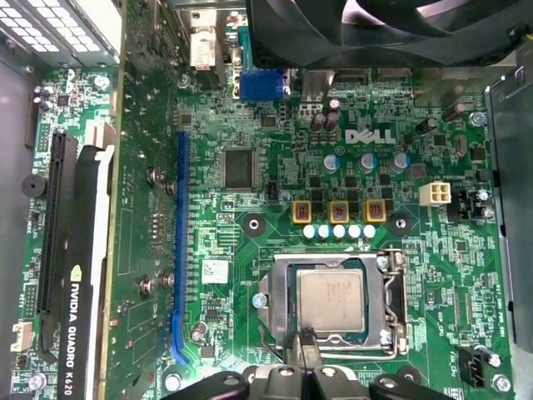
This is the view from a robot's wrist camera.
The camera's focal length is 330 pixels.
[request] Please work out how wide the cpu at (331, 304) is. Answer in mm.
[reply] I'd estimate 31 mm.
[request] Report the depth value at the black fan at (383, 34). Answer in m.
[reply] Around 0.118 m.
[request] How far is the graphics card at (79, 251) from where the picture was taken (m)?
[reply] It's roughly 0.098 m from the lens.
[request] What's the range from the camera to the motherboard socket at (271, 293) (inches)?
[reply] It's roughly 6.4 in from the lens.
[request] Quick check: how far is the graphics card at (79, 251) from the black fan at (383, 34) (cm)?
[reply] Roughly 12.6 cm.
